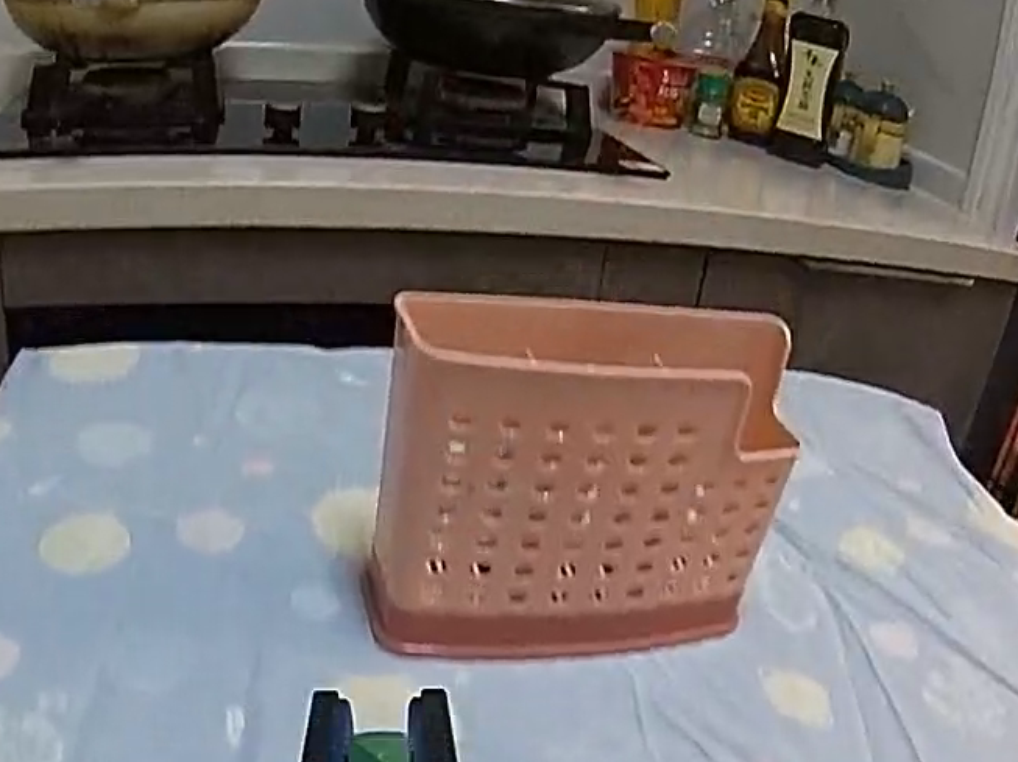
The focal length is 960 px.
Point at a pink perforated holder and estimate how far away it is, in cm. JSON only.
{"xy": [588, 465], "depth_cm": 37.7}
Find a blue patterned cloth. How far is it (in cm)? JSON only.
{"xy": [128, 606], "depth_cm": 42.4}
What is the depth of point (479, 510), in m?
0.383
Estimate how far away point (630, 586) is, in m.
0.416
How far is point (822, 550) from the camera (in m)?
0.516
